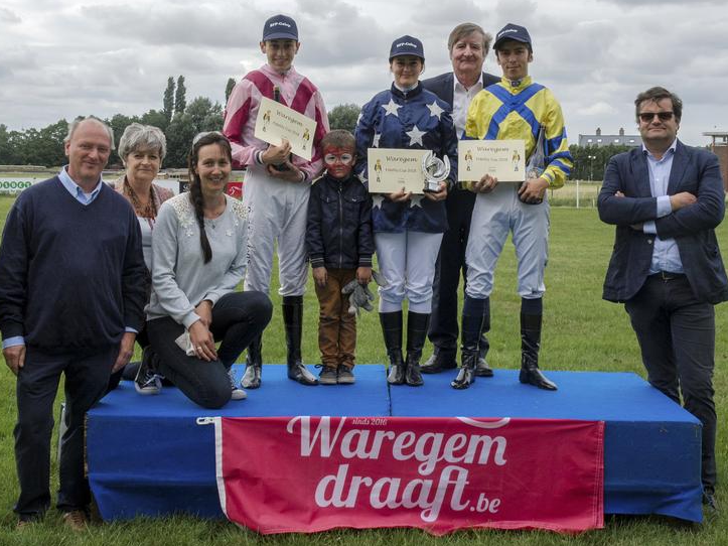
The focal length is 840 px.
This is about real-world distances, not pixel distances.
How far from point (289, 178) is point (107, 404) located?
1.77 m

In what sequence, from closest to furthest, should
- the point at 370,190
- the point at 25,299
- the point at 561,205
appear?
1. the point at 25,299
2. the point at 370,190
3. the point at 561,205

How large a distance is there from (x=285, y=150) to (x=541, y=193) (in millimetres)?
1570

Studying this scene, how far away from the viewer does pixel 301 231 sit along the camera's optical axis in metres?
5.29

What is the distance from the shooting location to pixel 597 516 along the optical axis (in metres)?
4.32

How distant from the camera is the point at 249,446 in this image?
4274 mm

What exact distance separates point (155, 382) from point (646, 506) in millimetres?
2783

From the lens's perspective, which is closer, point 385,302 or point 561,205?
point 385,302

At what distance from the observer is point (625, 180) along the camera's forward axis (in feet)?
16.1

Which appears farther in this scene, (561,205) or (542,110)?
(561,205)

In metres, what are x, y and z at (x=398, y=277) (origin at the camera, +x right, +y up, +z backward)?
(0.21, -0.03, -5.20)

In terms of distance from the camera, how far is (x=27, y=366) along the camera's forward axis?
4.04 meters

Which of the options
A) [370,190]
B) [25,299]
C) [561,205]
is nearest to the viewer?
[25,299]

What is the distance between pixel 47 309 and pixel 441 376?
2651 millimetres

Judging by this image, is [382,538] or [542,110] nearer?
[382,538]

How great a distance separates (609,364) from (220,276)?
4.62 metres

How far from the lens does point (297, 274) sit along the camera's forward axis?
536cm

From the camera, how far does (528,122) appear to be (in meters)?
5.24

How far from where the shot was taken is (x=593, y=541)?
4.22m

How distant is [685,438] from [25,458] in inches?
131

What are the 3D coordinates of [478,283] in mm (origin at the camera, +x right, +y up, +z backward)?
(716, -66, -5297)

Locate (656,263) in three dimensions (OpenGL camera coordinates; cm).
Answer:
(161, 5, -474)

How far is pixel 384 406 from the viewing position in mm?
4611
